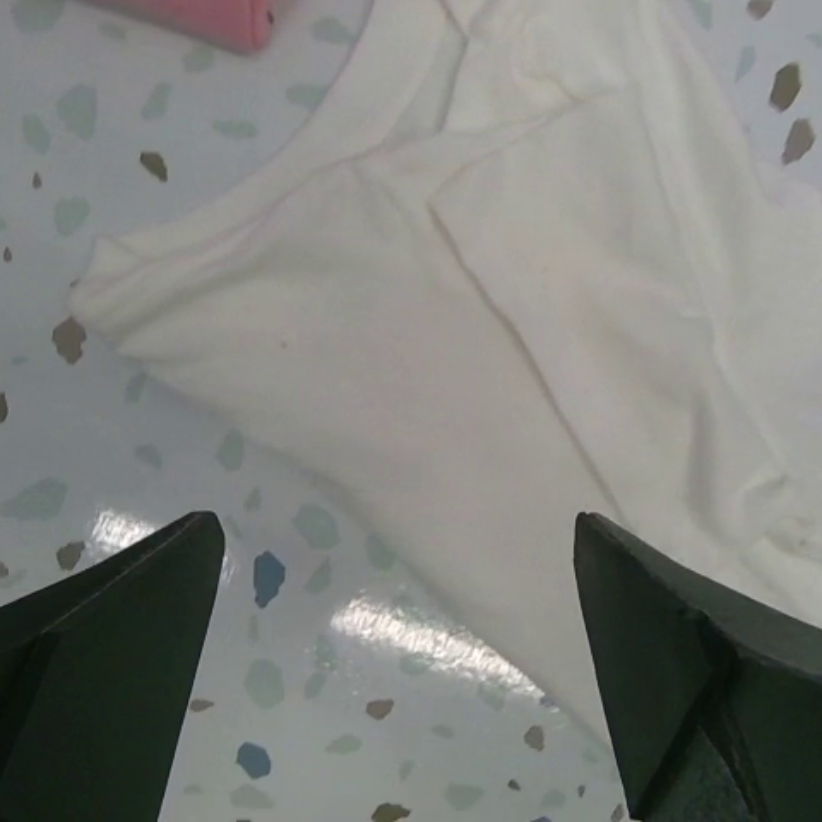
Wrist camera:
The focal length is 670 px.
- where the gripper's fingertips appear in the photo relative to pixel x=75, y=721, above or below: Above.
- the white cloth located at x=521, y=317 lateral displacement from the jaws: 45 millimetres to the right.
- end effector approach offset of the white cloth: 127 millimetres.
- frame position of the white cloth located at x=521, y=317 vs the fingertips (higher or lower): Higher.
